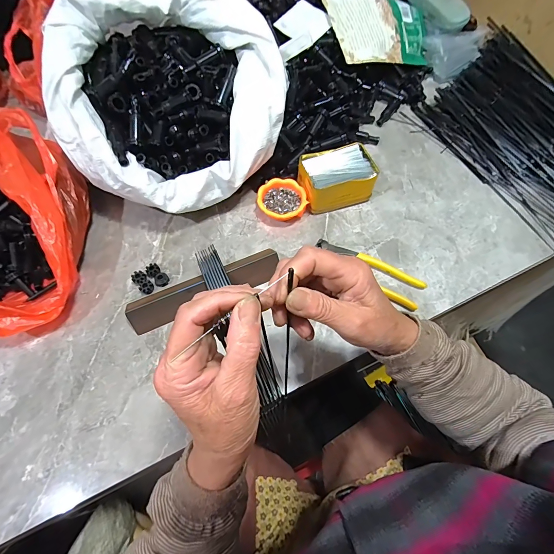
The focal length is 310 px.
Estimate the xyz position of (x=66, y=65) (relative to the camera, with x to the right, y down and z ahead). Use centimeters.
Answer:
(-27.8, -27.9, 41.6)

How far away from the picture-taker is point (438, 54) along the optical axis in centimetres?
67.9

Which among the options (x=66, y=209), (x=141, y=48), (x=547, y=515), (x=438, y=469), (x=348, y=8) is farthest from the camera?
(x=348, y=8)

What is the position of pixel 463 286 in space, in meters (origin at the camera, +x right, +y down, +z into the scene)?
(0.274, 0.013, 0.464)

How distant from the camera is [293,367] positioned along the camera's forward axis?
40.6cm

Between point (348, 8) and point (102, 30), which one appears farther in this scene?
point (348, 8)

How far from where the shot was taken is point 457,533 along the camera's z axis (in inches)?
9.18

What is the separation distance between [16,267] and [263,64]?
45.3cm

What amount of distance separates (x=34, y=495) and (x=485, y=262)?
657mm

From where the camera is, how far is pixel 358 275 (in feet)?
0.826

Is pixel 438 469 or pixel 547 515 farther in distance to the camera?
pixel 438 469

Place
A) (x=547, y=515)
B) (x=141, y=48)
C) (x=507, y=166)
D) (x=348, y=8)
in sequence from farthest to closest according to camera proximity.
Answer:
(x=348, y=8) > (x=507, y=166) > (x=141, y=48) > (x=547, y=515)

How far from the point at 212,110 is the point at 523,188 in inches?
21.14

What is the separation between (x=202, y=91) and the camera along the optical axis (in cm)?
47.4

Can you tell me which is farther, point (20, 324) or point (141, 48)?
point (141, 48)

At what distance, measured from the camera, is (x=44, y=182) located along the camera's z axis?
42.4 cm

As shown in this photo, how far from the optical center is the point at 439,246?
49.4 cm

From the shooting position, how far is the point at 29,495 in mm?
345

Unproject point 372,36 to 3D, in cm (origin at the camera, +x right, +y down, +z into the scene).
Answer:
(18.8, -47.4, 62.0)

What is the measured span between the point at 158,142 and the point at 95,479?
42.9cm

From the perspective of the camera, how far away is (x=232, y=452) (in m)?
0.218

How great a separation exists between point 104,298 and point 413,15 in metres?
0.842

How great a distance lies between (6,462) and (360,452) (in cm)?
46.6
